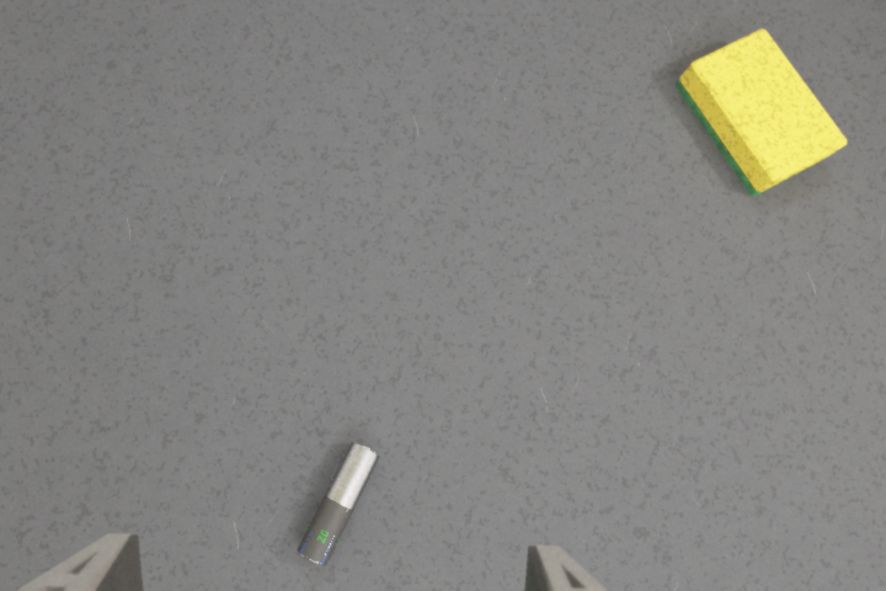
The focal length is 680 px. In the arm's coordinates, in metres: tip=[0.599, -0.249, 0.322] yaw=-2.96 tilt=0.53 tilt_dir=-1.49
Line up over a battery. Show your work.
Battery: pixel (339, 504)
Where the gripper would land: (346, 502)
Error right in the image ≈ -0.004 m
Error up in the image ≈ 0.000 m
Image right, in the arm's axes = (cos(yaw), sin(yaw)) = (cos(-2.96), sin(-2.96)) = (-0.984, -0.181)
Image up, in the arm's axes = (-sin(yaw), cos(yaw)) = (0.181, -0.984)
Move = error right * image right + error up * image up = -0.004 * (-0.984, -0.181) + 0.000 * (0.181, -0.984) = (0.004, 0.001) m
Target = tip + move = (0.599, -0.249) + (0.004, 0.001) = (0.603, -0.248) m
Distance to move = sqrt(0.004^2 + 0.001^2) = 0.004 m
Lined up to begin with (within 0.02 m)? 0.004 < 0.02, so yes
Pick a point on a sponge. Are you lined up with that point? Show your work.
Sponge: pixel (758, 112)
Where the gripper would land: (346, 502)
Error right in the image ≈ 0.253 m
Error up in the image ≈ 0.247 m
Image right, in the arm's axes = (cos(yaw), sin(yaw)) = (cos(-2.96), sin(-2.96)) = (-0.984, -0.181)
Image up, in the arm's axes = (-sin(yaw), cos(yaw)) = (0.181, -0.984)
Move = error right * image right + error up * image up = 0.253 * (-0.984, -0.181) + 0.247 * (0.181, -0.984) = (-0.204, -0.289) m
Target = tip + move = (0.599, -0.249) + (-0.204, -0.289) = (0.395, -0.538) m
Distance to move = sqrt((-0.204)^2 + (-0.289)^2) = 0.354 m
Lined up (within 0.02 m)? 0.354 >= 0.02, so no
